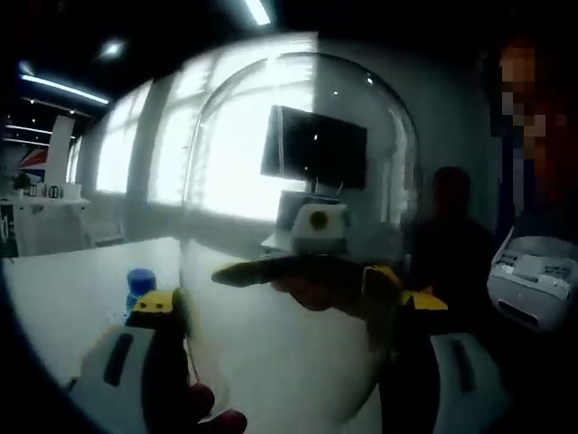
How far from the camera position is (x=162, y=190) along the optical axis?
172.0cm

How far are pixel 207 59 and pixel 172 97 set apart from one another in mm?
672

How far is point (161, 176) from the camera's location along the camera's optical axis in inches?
68.46

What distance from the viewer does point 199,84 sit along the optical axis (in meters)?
1.681

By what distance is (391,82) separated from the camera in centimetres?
114.4

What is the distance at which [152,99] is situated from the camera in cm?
194.2

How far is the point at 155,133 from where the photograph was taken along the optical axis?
72.10 inches

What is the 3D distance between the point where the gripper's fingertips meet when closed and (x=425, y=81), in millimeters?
1842

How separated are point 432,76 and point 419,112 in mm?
513

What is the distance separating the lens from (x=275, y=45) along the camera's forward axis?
1465 millimetres

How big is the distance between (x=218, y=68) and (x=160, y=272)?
2151 millimetres

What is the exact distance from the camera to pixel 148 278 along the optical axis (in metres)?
0.171

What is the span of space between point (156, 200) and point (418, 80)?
111.90 inches

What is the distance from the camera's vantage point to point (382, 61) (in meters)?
1.165

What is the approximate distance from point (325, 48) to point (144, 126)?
2.559 metres

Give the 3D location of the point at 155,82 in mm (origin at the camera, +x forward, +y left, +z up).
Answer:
(1975, 2241, 2054)

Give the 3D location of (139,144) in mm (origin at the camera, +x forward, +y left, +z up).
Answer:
(1935, 2177, 916)

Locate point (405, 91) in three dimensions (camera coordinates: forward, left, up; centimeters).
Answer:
(110.7, -89.2, 92.7)

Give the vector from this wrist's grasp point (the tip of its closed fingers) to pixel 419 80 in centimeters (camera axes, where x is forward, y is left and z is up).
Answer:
(94.3, -106.3, 112.6)

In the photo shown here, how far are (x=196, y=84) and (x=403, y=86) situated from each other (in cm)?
216.8
